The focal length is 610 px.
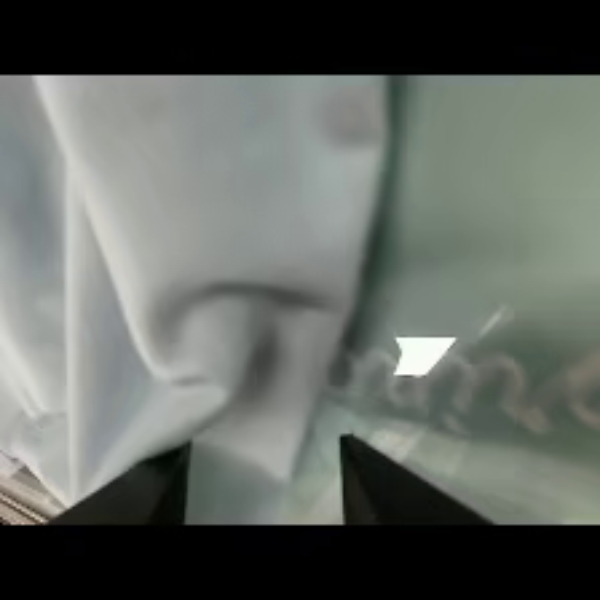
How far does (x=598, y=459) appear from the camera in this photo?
14.0 cm

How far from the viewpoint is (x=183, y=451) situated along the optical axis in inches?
7.02

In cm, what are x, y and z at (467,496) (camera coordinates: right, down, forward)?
(6.1, 4.8, 18.1)

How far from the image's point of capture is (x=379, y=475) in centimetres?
16.2

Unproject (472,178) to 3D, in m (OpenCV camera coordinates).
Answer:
(0.040, -0.030, 0.117)

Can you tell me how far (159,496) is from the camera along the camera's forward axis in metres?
0.15

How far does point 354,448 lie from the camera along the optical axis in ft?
0.60

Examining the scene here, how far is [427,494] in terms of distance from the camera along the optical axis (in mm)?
148

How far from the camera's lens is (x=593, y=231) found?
108mm

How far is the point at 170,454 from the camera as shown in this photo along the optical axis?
0.575ft

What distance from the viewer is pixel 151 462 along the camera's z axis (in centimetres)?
16.8
